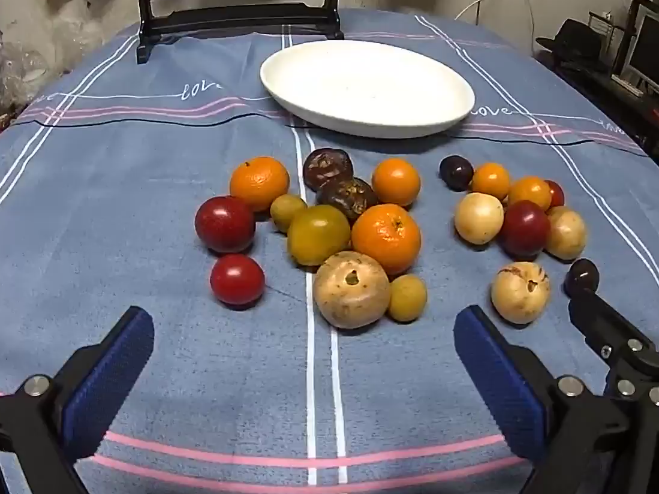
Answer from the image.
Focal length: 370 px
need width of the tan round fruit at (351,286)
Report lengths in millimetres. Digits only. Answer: 43
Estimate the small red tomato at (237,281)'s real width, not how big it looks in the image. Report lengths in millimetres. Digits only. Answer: 32
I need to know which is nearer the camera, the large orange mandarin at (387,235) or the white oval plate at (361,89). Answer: large orange mandarin
